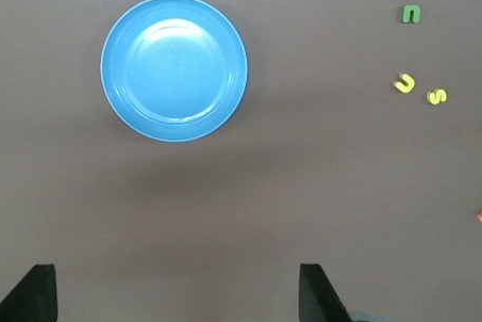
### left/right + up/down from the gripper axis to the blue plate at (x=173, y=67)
34 mm to the left, 94 mm up

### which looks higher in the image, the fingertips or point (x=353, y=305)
the fingertips

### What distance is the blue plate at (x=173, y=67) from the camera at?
574 mm

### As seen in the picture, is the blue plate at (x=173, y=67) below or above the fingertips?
above

